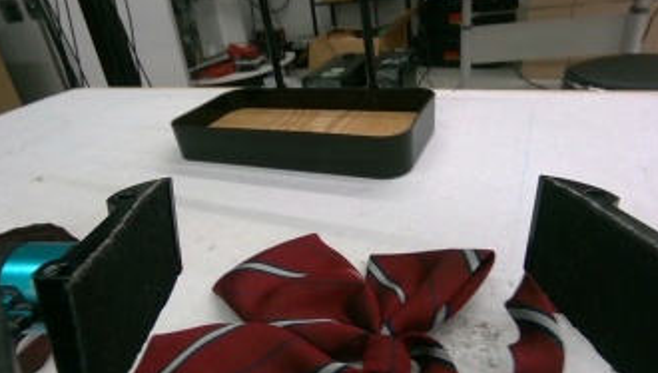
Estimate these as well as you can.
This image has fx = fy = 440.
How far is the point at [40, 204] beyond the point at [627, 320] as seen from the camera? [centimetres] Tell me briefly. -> The point at [40, 204] is 23.8 centimetres farther back.
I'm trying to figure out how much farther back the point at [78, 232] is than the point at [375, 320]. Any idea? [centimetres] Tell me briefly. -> 11.1 centimetres more distance.
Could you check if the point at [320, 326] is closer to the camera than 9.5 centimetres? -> no
